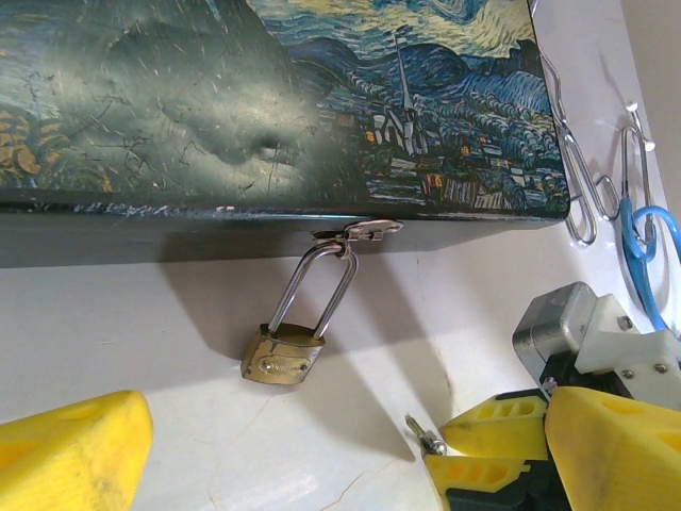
Q: How far back from the lens is point (204, 253) (mm)?
A: 167 millimeters.
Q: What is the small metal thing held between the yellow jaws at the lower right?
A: It looks like a small key.
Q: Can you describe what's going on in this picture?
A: A box decorated with a swirling night-sky village painting sits on a pale surface, with a brass padlock hanging from its metal latch. Yellow gripper fingers reach in from the bottom of the view, and another gripper with yellow jaws is holding a small metal key at the lower right. Some metal scissor-like tools, one of them with blue handles, lie near the right side.
Q: Who's closer to the camera, the small brass padlock located at (282, 357) or the painted box located at (267, 96)?
A: The painted box.
